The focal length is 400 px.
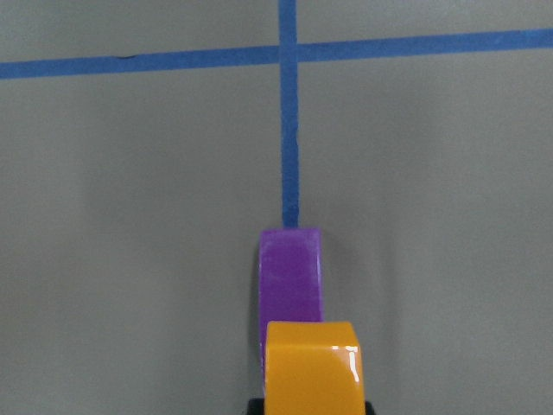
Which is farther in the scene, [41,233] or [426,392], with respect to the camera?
[41,233]

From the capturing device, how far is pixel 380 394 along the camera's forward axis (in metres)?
0.223

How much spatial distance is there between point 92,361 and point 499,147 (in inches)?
10.44

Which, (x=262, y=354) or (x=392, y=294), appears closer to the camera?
(x=262, y=354)

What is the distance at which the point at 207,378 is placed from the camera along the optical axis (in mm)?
235

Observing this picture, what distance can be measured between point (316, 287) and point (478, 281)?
91 millimetres

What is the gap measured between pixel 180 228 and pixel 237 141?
0.061 m

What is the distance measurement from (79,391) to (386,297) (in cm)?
19.5

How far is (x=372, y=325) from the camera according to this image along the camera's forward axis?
0.730 ft

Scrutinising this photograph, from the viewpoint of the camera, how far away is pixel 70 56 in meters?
0.238

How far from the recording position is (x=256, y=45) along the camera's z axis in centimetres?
22.4

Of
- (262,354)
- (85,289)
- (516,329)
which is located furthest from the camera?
(85,289)

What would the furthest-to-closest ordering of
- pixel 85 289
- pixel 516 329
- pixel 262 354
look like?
pixel 85 289 > pixel 516 329 > pixel 262 354

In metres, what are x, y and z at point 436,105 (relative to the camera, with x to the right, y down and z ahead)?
(0.085, -0.054, 0.214)

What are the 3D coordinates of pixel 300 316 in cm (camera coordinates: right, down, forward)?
(1.1, 5.3, 19.1)

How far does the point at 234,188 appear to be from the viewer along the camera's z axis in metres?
0.229

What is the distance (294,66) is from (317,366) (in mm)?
159

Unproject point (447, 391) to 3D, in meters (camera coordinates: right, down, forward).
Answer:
(0.093, 0.102, 0.219)

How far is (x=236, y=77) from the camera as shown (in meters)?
0.226

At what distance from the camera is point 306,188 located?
0.224 metres

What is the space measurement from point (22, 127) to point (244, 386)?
0.206m

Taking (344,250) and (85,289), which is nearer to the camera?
(344,250)

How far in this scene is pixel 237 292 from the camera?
0.231 metres
